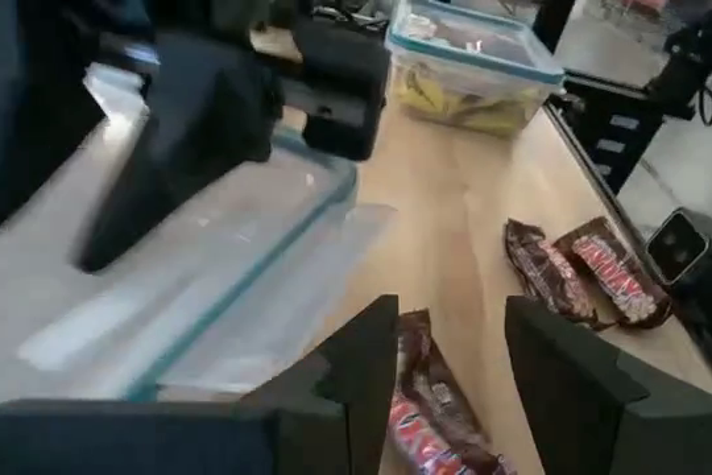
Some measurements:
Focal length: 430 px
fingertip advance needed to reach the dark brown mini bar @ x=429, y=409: 4.2 centimeters
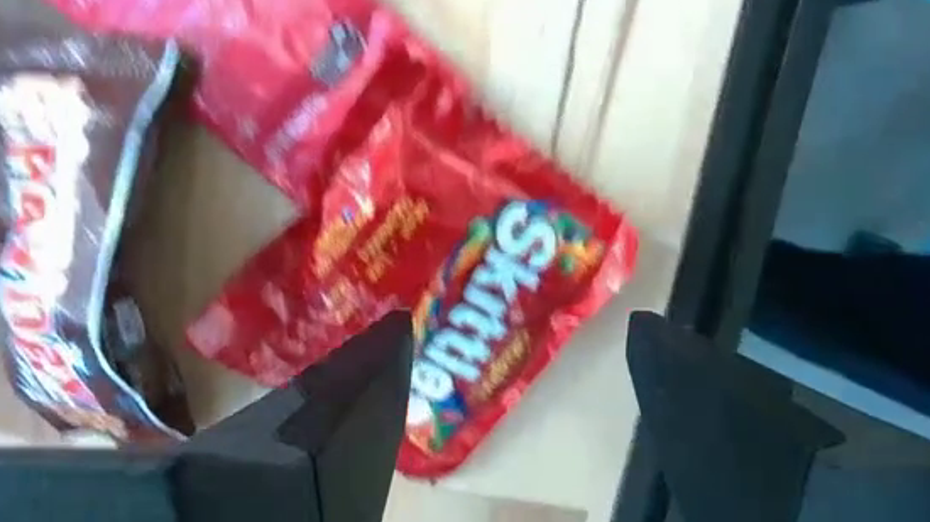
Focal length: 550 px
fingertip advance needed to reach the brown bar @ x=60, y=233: 0.8 centimeters
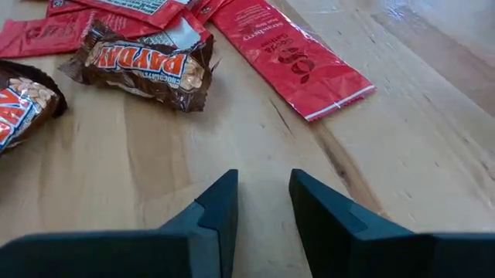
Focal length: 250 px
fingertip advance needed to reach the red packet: 6.4 centimeters
